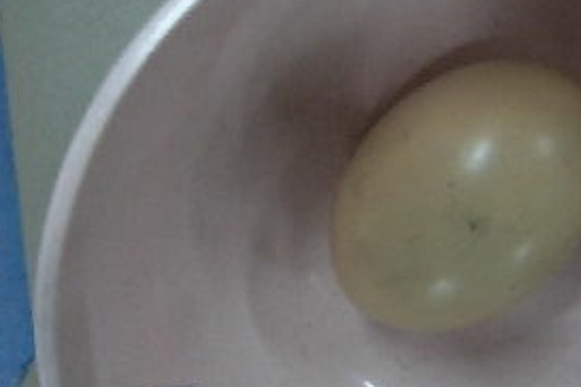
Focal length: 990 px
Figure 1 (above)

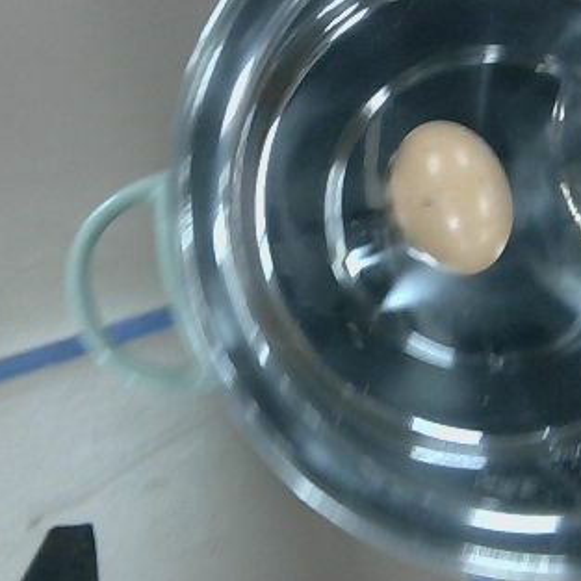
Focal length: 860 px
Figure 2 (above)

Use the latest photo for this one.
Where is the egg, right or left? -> Right
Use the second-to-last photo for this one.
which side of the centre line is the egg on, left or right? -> Right
